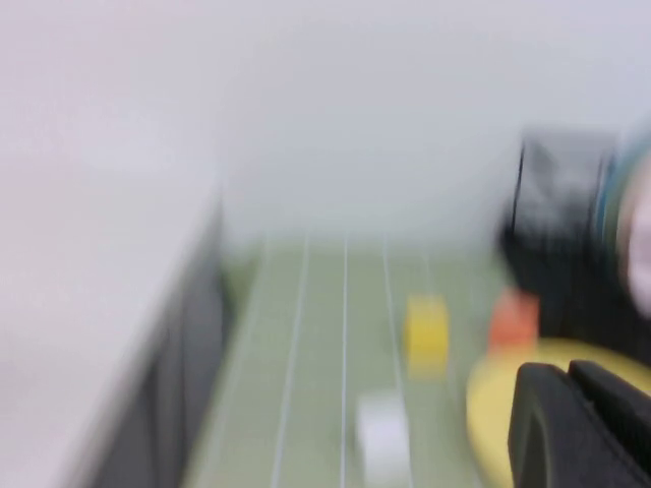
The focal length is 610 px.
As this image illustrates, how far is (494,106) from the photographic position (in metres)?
0.786

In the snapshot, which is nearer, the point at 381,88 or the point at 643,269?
the point at 643,269

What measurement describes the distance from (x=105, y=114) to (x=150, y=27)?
5.20 inches

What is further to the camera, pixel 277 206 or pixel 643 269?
pixel 277 206

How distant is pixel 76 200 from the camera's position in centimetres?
77.7

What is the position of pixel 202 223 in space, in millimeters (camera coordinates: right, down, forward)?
(-150, -37, 772)

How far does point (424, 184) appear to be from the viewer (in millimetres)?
844

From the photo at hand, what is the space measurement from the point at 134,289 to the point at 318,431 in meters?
0.229

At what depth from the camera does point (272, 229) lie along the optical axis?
2.904 ft

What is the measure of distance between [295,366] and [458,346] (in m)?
0.168

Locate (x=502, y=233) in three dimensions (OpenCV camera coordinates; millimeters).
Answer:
(248, -26, 842)

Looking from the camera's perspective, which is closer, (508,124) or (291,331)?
(291,331)

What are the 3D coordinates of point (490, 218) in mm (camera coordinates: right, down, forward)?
(237, -48, 864)

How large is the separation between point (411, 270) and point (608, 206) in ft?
0.761

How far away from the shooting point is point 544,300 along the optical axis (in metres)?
0.652

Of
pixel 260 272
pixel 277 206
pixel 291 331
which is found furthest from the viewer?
pixel 277 206

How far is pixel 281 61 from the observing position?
2.560 ft

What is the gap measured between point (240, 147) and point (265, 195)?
0.249ft

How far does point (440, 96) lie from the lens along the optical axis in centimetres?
78.5

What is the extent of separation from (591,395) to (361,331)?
53.6 cm

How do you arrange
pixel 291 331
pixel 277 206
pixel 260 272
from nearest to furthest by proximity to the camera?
pixel 291 331 → pixel 260 272 → pixel 277 206

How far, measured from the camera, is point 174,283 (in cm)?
62.7

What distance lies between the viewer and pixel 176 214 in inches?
29.94
